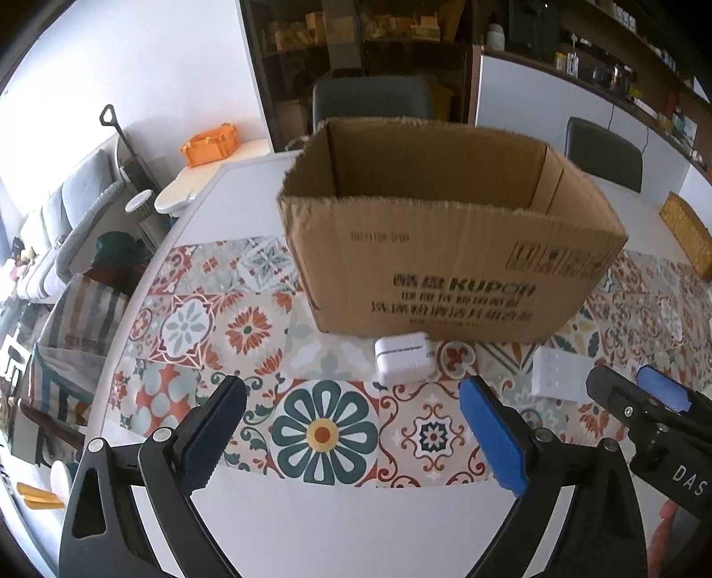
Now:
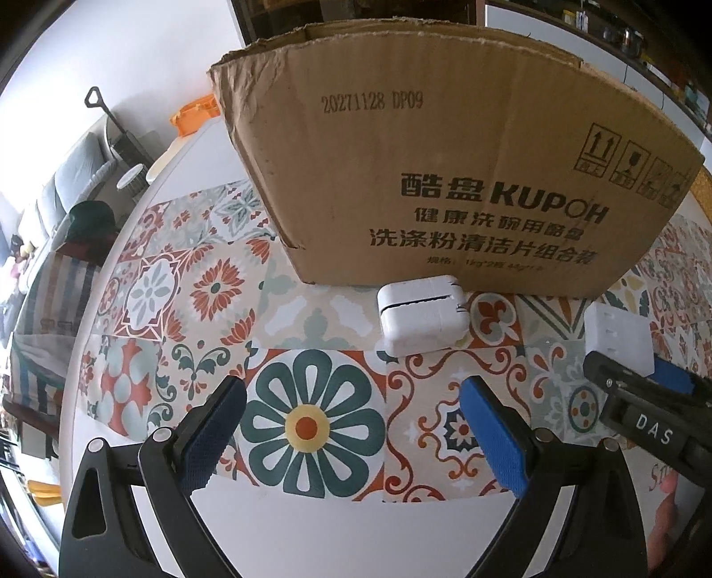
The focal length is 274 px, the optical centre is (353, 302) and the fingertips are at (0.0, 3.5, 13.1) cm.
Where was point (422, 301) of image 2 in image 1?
[403, 350]
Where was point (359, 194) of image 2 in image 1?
[367, 283]
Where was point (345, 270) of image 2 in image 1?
[353, 325]
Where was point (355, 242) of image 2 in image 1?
[361, 308]
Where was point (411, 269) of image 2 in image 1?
[398, 326]
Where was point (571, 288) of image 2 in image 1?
[520, 336]
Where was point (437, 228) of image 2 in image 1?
[415, 303]
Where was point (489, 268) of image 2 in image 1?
[453, 326]
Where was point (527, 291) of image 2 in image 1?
[486, 339]
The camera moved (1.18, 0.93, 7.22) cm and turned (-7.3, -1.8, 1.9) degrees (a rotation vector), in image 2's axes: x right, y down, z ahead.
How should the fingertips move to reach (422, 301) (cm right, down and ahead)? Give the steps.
Same point in image 1: (403, 350)
Lens distortion: too large to triangulate
Depth by eye ≈ 12.8 cm
Right of the camera = (x − centre x) × depth / focal length = (422 − 353) × 12.8 / 274 = 3.2 cm
Down from the camera = (y − centre y) × depth / focal length = (301 − 302) × 12.8 / 274 = 0.0 cm
Offset = (right, down, depth) − fingertips = (3.2, 0.0, 12.8) − (0.0, 3.5, 13.1) = (3.2, -3.5, -0.3) cm
Between the fingers? no
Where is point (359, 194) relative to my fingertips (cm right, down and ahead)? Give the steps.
Same point in image 1: (367, 283)
Lens distortion: too large to triangulate
Depth by eye ≈ 11.1 cm
Right of the camera ≈ 0.3 cm
Down from the camera ≈ -4.6 cm
Offset = (right, down, depth) − fingertips = (0.3, -4.6, 11.1) − (0.0, 3.5, 13.1) = (0.3, -8.1, -2.0) cm
Between the fingers? no
